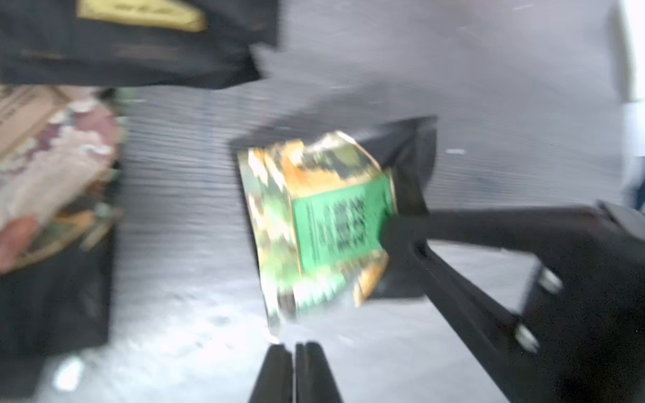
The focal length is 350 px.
(1) The green-labelled tea bag at (320, 233) is how far from the camera in metres? Just the number.
Solution: 0.160
(2) the spot at (219, 127) or the spot at (141, 84) nearer to camera
Solution: spot at (141, 84)
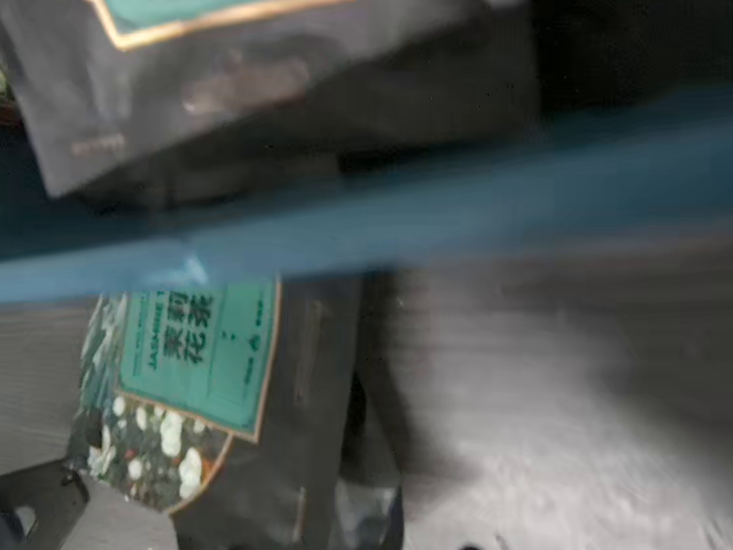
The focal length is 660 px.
(3) The spot at (90, 171) is how far from the camera in metres? Just the number.
Solution: 0.102
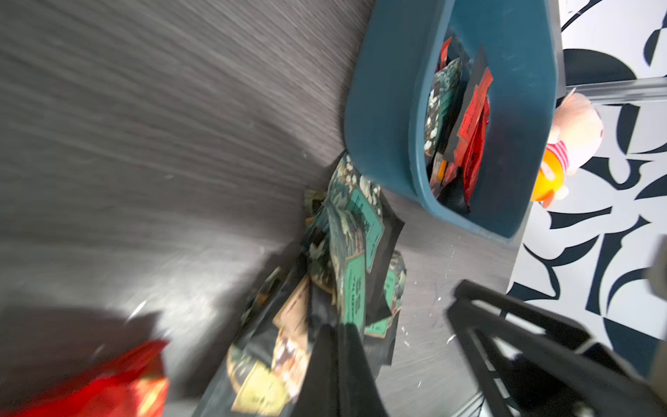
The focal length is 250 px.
(4) The beige label at (260, 392) is how far from the camera in metres? Just the number.
Solution: 0.135
